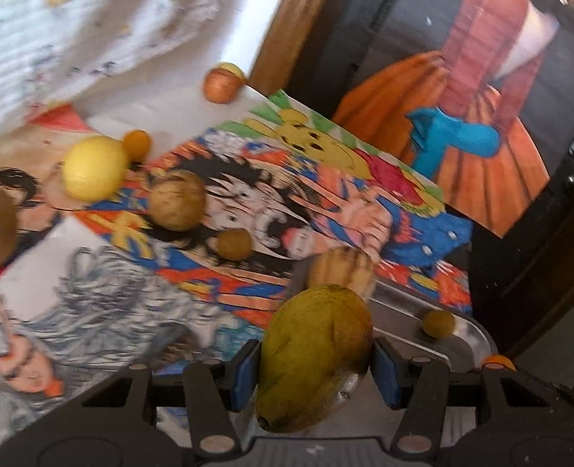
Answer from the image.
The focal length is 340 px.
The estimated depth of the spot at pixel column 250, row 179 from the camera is 363 millimeters.
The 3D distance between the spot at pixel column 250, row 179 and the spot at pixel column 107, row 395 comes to 306 millimeters.
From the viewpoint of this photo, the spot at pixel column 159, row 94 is 462 millimeters away.
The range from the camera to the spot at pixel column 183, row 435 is 136 millimeters.
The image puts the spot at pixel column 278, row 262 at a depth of 275 millimeters.
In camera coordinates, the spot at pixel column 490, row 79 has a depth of 640 millimeters.
